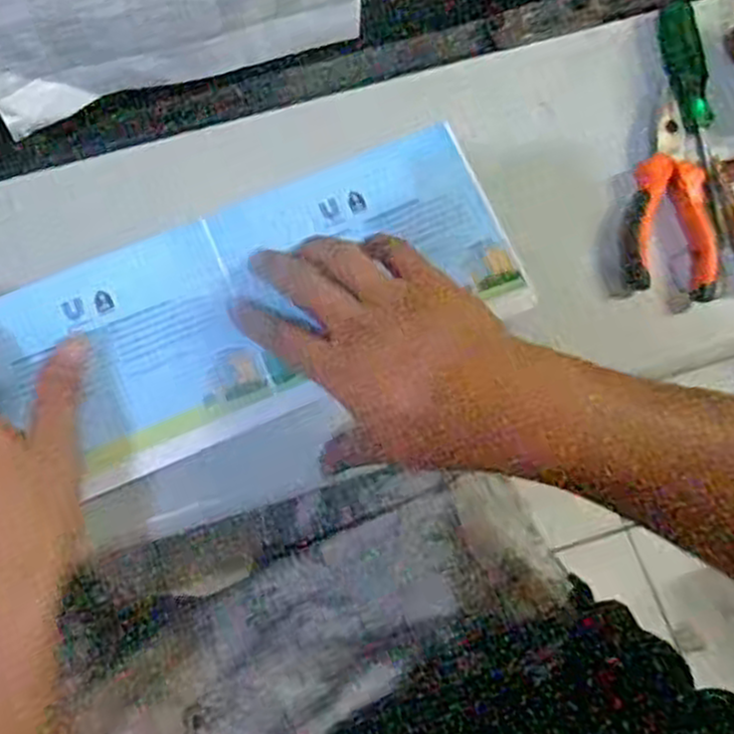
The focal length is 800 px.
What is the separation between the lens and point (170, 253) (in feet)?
1.43

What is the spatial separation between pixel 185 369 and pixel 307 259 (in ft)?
0.30

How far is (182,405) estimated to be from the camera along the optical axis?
43.1 centimetres

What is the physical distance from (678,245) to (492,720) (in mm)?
303

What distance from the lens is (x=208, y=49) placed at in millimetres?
581

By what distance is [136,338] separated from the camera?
1.386 ft

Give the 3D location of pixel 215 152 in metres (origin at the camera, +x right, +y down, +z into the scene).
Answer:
(-0.115, -0.163, 0.576)

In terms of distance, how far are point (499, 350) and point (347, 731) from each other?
0.768ft

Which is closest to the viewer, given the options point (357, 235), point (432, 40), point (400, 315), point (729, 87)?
point (400, 315)

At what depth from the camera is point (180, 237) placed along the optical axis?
437 mm

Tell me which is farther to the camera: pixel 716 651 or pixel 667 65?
pixel 716 651

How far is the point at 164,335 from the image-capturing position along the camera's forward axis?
0.43 metres

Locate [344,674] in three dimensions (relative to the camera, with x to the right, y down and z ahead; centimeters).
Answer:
(-1.7, 17.4, 49.8)

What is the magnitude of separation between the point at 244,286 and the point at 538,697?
28.8 cm

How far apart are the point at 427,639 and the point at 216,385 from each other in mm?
199

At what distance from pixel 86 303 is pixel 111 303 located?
0.046 feet

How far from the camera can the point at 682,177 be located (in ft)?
1.70

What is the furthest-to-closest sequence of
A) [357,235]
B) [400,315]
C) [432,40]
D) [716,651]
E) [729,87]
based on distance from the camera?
[716,651] → [432,40] → [729,87] → [357,235] → [400,315]

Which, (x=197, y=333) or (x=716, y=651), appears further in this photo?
(x=716, y=651)

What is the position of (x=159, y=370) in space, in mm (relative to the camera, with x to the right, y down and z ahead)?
(-113, 0, 426)

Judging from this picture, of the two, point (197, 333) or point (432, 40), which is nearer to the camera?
point (197, 333)

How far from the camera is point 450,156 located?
458 mm

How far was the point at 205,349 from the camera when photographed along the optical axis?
434 mm
